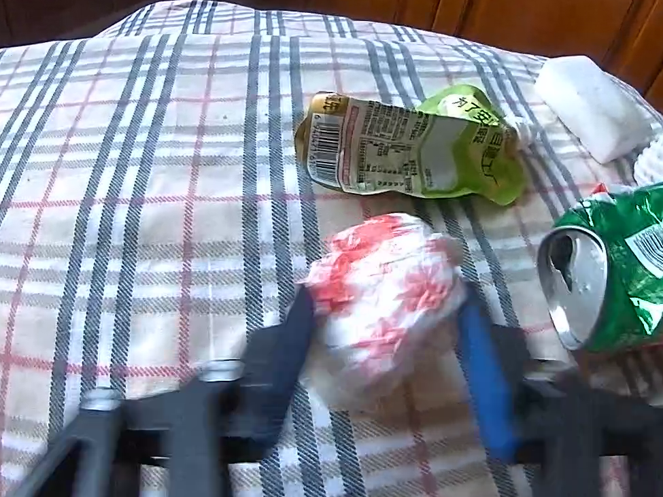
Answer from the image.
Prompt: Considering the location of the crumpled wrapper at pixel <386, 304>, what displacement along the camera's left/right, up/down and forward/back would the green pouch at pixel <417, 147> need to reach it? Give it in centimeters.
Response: 2 left, 5 down, 9 back

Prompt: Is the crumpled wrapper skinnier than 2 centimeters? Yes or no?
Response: no

